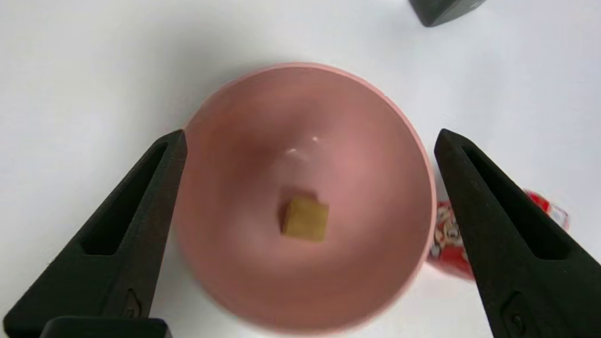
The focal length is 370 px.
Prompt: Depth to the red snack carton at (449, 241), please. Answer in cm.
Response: Depth: 25.7 centimetres.

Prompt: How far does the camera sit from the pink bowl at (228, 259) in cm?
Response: Maybe 23.5 centimetres.

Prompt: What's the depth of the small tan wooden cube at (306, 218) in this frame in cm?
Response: It's 25.2 centimetres away.

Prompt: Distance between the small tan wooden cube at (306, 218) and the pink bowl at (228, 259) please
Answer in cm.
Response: Somewhere around 5.7 centimetres.

